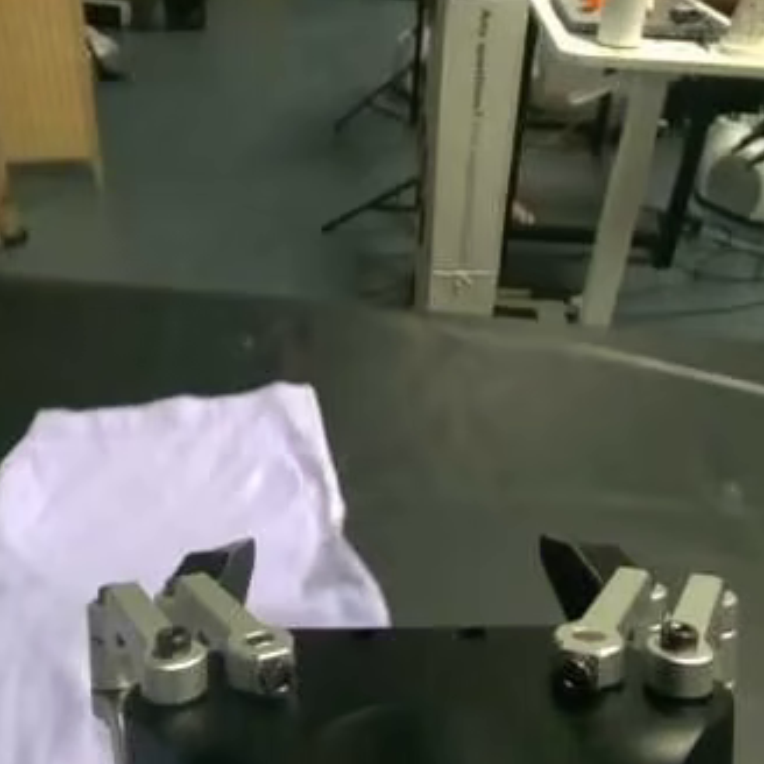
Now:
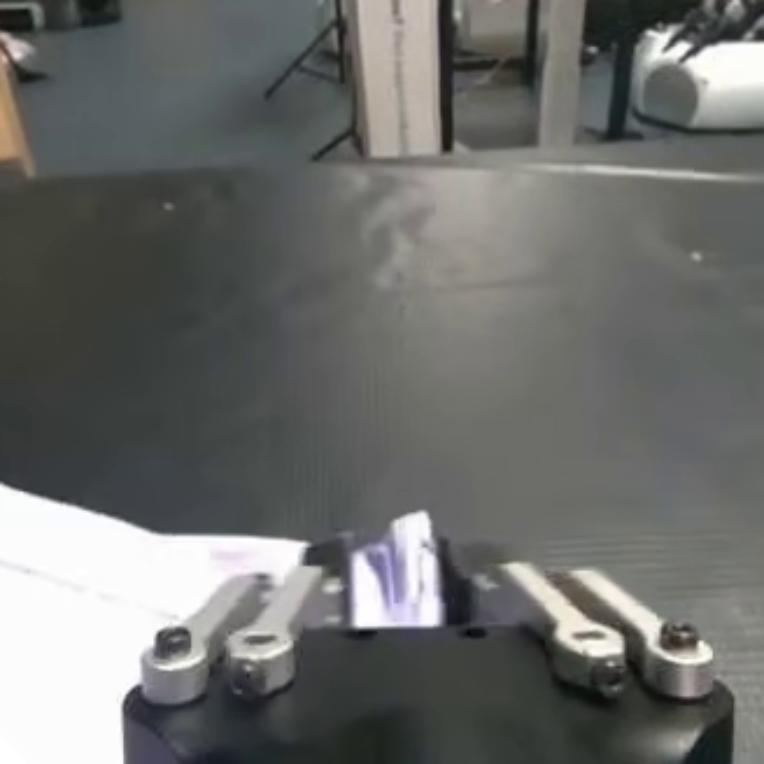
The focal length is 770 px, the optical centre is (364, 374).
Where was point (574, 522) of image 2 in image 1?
out of view
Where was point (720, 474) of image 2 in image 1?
out of view
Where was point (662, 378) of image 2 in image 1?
out of view
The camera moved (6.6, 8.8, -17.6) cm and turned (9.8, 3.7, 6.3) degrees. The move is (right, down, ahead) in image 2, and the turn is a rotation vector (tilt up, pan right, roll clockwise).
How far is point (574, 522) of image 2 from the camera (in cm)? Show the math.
In image 1: out of view, so can't triangulate
Depth by eye ≈ 35.4 cm
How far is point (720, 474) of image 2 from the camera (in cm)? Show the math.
In image 1: out of view, so can't triangulate
Depth by eye ≈ 37.8 cm
